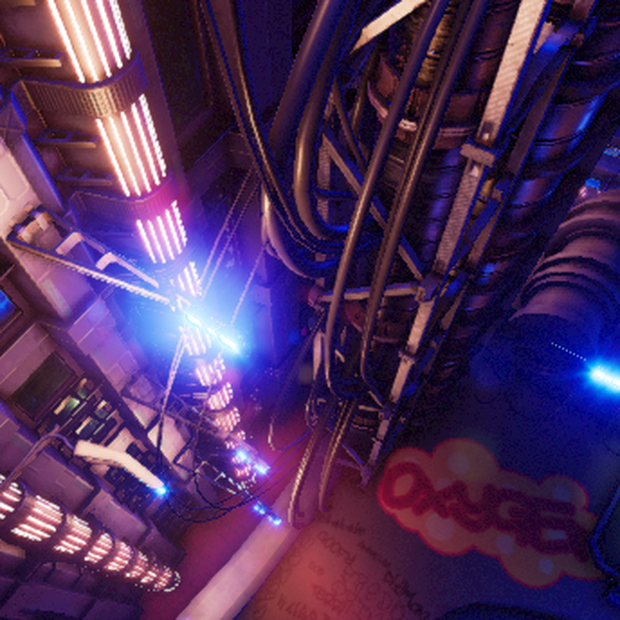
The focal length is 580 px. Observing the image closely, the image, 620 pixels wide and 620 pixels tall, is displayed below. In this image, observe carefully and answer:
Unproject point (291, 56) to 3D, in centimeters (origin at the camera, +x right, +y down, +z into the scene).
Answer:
(-43, -438, 1024)

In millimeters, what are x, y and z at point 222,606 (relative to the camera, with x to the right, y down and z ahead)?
(-2522, 8268, 15631)

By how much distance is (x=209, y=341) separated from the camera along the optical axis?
11874 millimetres

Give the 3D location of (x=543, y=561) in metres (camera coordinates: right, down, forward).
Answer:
(7.05, 7.92, 19.46)

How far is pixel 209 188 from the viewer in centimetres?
1099

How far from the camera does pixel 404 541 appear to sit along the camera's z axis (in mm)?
19575

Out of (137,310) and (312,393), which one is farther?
(312,393)

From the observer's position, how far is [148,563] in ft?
52.7

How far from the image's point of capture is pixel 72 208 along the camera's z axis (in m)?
7.68

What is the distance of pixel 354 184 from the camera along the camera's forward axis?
7.82 metres

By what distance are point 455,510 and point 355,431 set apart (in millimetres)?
6136

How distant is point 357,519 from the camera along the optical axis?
782 inches

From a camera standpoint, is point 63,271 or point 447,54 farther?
point 63,271

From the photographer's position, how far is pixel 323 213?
9.08m

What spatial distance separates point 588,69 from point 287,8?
4.41 m

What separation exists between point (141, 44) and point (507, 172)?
5.73 m

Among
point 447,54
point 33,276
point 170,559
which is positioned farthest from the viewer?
point 170,559

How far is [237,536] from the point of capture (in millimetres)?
21326

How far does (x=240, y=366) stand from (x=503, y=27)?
44.6 ft

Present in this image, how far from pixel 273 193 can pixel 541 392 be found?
19714 mm

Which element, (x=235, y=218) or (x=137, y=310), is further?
(x=235, y=218)

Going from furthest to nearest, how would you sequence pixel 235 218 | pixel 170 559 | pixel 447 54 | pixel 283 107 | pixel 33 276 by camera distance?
pixel 170 559 > pixel 235 218 > pixel 33 276 > pixel 447 54 > pixel 283 107

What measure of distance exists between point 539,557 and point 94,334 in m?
16.7
